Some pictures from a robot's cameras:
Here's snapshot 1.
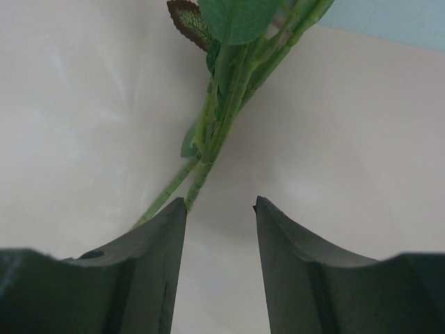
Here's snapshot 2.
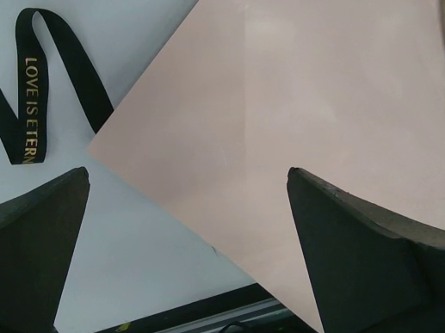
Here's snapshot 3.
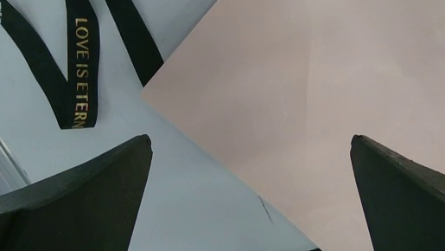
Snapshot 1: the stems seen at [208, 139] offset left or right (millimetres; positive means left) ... 6
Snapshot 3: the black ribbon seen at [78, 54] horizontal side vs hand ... left
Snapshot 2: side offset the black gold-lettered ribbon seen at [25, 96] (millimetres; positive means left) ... 143
